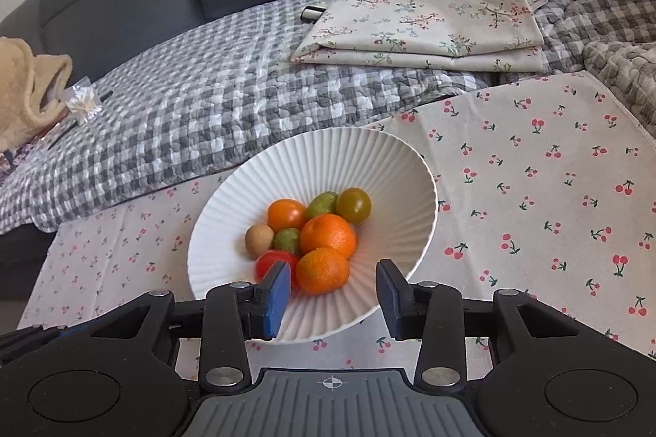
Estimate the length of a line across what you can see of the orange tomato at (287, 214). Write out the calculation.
True span ~ 3.4 cm
Endpoints: (267, 217), (305, 212)
Span in pixels = sqrt((305 - 267)**2 + (217 - 212)**2) = 38 px
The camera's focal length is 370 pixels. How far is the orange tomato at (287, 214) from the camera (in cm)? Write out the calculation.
Distance from the camera = focal length * true span / span in pixels = 370 * 3.4 / 38 = 33.1 cm
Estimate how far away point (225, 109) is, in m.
0.455
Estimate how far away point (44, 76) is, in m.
0.800
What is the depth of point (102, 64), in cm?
87.4
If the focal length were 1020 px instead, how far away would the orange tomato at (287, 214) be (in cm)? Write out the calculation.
Distance from the camera = focal length * true span / span in pixels = 1020 * 3.4 / 38 = 91.3 cm
